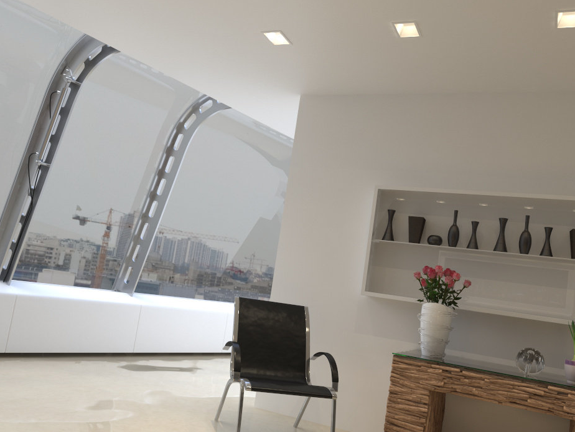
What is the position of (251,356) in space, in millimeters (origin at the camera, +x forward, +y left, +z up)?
(4181, 272, -1069)

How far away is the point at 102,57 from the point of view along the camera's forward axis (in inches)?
210

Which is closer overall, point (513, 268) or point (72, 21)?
point (513, 268)

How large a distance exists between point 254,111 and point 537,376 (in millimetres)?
3793

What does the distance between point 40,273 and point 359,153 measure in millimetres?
3832

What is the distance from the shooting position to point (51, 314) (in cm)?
578

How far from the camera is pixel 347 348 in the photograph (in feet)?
15.2

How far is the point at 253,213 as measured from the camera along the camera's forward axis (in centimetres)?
841

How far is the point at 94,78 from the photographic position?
19.2 ft

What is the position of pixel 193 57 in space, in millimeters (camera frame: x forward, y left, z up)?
(4746, 802, 1354)

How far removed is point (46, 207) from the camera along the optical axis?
6.00 metres

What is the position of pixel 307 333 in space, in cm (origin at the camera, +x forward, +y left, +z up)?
(441, -16, -94)

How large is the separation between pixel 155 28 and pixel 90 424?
2.91 metres

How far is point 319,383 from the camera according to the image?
185 inches

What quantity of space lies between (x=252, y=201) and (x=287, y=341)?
4.19 m

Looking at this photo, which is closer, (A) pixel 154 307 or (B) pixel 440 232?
(B) pixel 440 232

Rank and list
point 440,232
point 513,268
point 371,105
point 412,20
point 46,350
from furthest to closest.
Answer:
point 46,350 → point 371,105 → point 440,232 → point 513,268 → point 412,20

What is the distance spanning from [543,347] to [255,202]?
505 centimetres

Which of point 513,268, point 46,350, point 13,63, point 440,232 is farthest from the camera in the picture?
point 46,350

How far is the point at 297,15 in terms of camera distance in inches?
148

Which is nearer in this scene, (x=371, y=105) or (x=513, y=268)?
(x=513, y=268)

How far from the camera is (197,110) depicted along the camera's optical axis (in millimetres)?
6719

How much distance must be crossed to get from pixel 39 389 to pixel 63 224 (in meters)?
2.28
